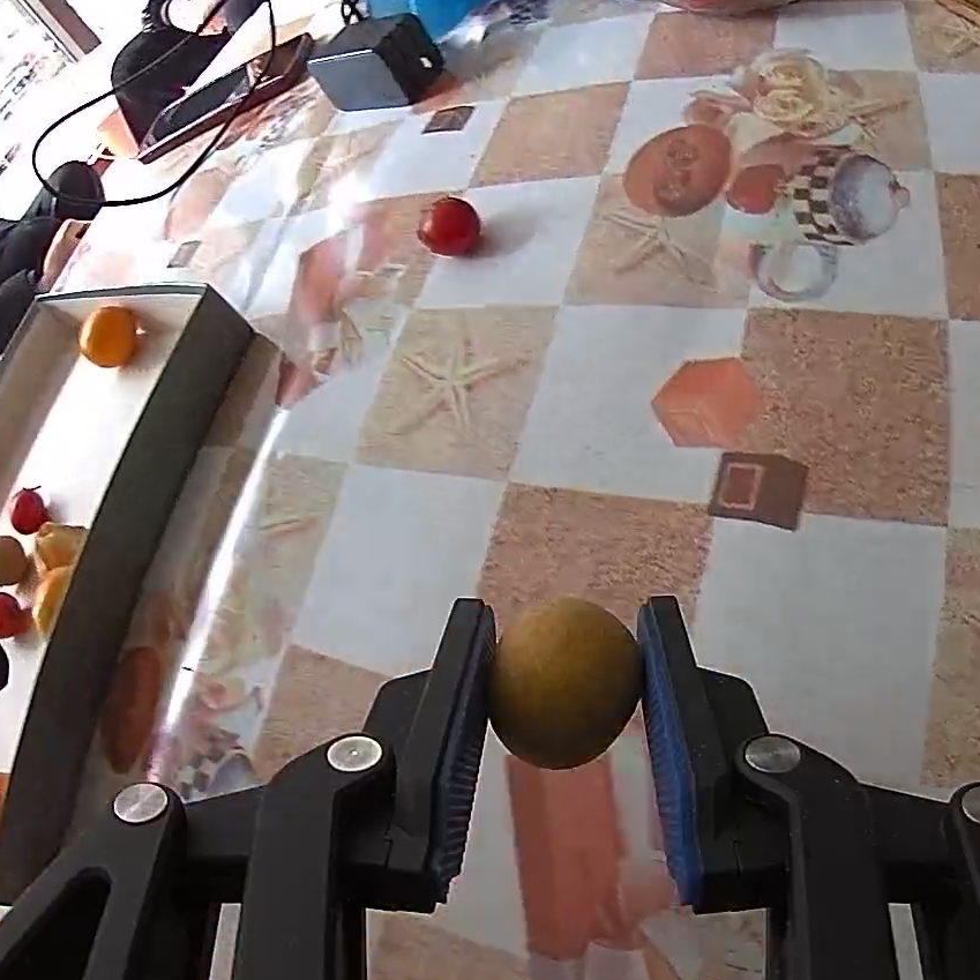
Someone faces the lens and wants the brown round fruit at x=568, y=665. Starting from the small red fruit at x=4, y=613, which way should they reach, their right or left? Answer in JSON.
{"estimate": "left"}

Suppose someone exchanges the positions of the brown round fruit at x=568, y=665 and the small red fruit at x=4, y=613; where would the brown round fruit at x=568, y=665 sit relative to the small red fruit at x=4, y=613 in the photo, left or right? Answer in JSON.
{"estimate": "left"}

